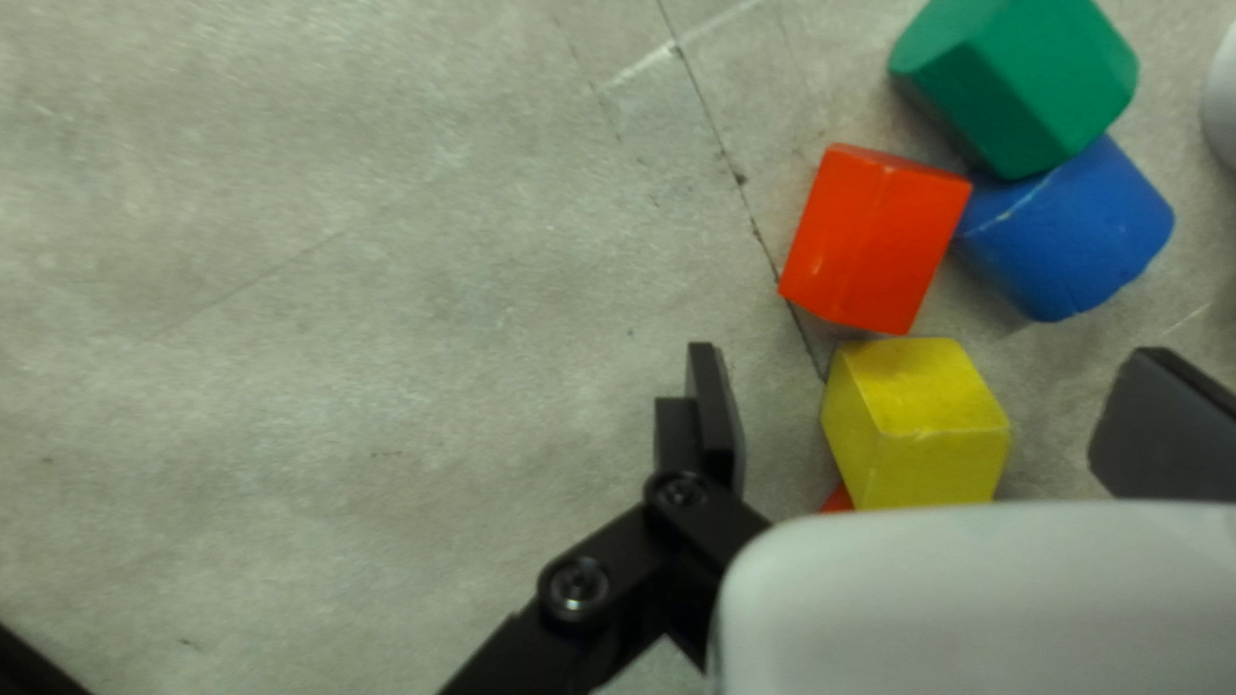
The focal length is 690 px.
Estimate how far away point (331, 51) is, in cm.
17.6
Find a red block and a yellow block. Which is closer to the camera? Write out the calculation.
Red block: at (875, 240), depth ≈ 16.6 cm
Yellow block: at (918, 419), depth ≈ 19.1 cm
Comparison: 16.6 < 19.1
Closer: red block
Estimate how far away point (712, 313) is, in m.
0.21
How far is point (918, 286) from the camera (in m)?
0.17
